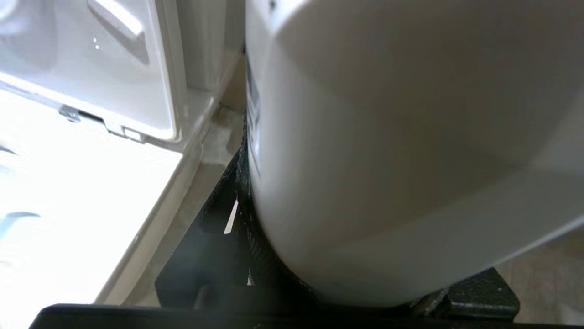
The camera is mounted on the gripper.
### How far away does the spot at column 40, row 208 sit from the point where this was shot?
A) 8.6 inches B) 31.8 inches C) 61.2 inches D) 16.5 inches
D

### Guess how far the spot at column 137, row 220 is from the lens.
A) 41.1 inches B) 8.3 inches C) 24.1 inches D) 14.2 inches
D

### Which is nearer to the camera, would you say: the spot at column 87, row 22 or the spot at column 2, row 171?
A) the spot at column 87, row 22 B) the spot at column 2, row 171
A

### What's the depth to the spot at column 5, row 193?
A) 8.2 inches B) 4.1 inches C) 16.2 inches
C

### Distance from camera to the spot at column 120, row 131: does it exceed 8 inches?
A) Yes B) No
A

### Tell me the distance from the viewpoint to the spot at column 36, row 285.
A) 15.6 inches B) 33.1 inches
A

